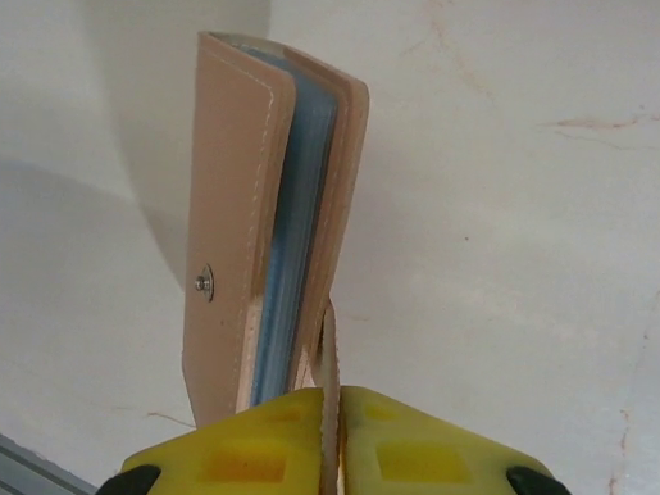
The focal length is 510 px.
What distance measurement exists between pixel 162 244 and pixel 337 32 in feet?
0.313

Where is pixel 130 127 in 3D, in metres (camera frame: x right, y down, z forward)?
(-0.066, -0.040, 0.165)

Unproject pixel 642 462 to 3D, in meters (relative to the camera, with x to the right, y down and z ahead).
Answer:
(0.088, 0.060, 0.142)

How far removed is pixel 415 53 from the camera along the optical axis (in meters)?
0.125

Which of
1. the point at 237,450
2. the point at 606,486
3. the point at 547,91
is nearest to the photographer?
the point at 237,450

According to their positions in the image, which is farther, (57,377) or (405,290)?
(57,377)

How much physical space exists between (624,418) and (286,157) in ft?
0.400

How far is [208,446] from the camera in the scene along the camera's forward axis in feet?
0.227

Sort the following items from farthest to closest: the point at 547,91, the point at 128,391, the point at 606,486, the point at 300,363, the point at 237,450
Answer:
the point at 128,391
the point at 606,486
the point at 547,91
the point at 300,363
the point at 237,450

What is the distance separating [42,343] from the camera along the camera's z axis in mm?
225

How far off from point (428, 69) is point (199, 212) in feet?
0.219

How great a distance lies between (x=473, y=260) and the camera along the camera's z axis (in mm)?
139

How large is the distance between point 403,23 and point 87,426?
221mm

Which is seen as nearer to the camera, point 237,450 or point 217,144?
point 237,450

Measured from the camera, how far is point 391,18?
0.124 metres

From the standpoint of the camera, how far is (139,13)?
14.9 centimetres

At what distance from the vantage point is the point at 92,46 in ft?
0.521

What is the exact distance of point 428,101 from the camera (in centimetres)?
12.8

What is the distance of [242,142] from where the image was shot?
87mm

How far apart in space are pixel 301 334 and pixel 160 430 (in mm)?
153

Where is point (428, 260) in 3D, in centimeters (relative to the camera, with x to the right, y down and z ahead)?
(2.8, 0.4, 14.4)

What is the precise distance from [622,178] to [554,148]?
0.67 inches

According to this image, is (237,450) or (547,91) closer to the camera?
(237,450)
